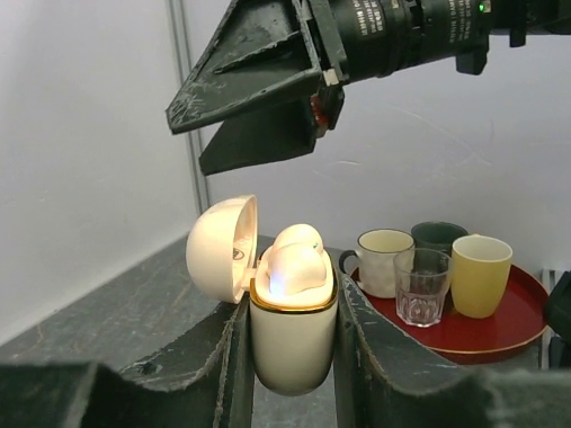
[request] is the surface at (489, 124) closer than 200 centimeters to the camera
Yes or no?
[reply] yes
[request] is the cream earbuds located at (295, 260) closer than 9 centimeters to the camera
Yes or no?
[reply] no
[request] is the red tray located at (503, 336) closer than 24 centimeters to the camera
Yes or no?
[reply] no
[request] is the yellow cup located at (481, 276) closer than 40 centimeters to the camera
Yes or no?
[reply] no
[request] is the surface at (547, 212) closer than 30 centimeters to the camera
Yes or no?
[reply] no
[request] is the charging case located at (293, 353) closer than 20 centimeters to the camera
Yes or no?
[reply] yes
